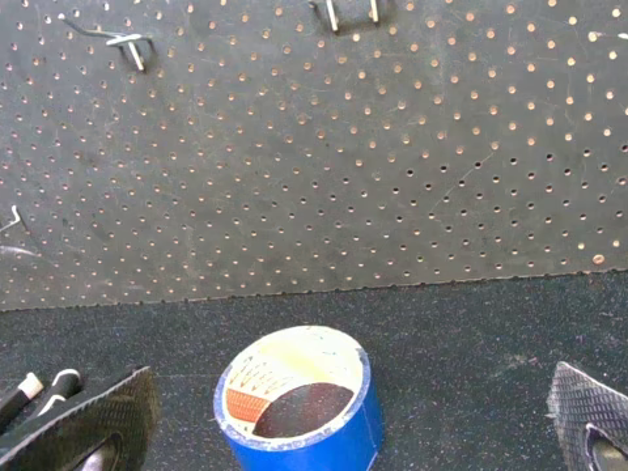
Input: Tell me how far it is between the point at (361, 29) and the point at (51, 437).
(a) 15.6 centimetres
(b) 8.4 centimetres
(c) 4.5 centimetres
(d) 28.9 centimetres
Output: d
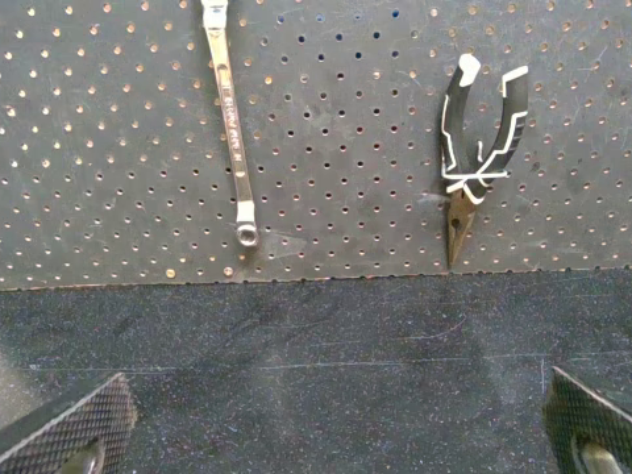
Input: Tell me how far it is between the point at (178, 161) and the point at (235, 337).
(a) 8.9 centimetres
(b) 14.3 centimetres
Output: b
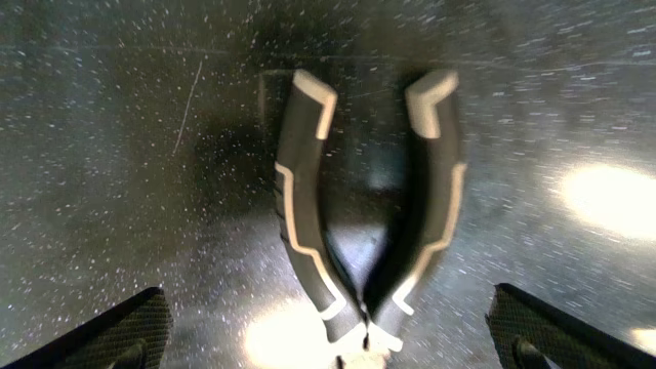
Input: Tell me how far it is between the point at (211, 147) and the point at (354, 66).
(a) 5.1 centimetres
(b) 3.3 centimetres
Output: a
